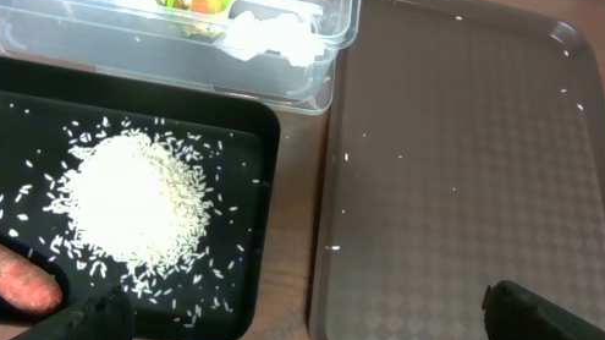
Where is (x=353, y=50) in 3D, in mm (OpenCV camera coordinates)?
(54, -125, 414)

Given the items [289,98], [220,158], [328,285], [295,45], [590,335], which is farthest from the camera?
[289,98]

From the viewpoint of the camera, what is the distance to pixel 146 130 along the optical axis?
1.137 feet

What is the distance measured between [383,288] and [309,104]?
0.18 meters

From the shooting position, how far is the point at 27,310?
264 millimetres

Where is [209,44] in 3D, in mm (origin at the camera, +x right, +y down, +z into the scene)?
(-71, -96, 304)

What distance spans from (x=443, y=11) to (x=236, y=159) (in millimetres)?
302

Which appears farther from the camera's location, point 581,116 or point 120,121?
point 581,116

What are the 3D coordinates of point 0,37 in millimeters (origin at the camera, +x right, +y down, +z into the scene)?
(-255, -112, 331)

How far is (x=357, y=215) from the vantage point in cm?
34.9

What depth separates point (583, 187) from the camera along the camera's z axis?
0.40 meters

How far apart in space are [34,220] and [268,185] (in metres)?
0.18

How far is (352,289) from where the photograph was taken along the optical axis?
32.5 centimetres

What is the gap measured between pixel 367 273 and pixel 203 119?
0.636 ft

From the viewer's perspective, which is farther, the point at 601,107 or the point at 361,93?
the point at 601,107

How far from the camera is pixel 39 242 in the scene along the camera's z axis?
30.0 centimetres

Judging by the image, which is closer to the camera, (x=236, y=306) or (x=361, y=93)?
(x=236, y=306)

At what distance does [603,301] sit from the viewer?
1.163ft

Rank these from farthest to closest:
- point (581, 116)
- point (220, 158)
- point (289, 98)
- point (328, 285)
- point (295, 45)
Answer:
point (581, 116) → point (289, 98) → point (220, 158) → point (328, 285) → point (295, 45)

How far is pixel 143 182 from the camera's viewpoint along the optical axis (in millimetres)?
328

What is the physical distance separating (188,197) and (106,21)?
0.15m

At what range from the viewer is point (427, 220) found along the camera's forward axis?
1.173 feet

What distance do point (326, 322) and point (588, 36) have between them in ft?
1.55
